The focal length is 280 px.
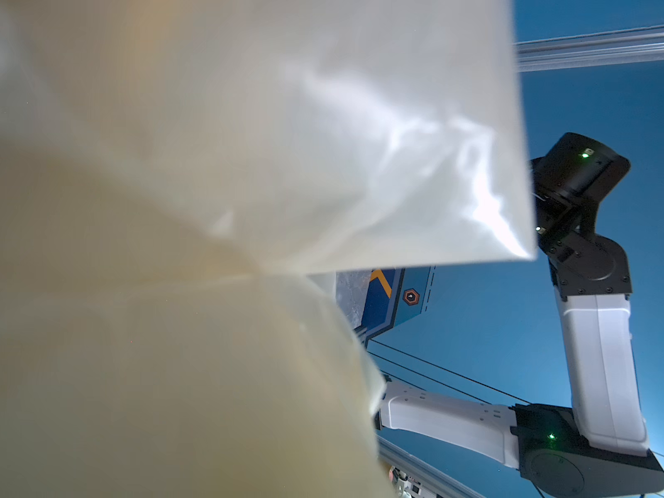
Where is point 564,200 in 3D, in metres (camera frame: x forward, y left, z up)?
(0.332, -0.252, 0.050)

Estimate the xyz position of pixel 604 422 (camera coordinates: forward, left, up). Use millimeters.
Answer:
(338, -295, -177)

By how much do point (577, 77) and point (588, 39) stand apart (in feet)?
0.257

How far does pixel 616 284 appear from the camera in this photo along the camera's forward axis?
12.83 inches

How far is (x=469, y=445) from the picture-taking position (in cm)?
42.1

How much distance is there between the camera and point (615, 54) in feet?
2.073

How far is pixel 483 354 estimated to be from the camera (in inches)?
29.92

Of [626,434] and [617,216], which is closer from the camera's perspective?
[626,434]

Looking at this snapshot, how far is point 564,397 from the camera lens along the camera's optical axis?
0.691m

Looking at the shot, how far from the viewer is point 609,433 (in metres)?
0.337

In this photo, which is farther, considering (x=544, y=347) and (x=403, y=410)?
(x=544, y=347)

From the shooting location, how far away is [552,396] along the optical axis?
0.700m

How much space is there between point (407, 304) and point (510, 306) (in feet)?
0.804

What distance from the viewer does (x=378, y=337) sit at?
87.3 centimetres

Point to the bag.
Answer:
(172,216)

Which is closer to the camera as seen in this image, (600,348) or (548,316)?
(600,348)

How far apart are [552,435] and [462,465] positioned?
543mm

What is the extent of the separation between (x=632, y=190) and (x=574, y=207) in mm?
482
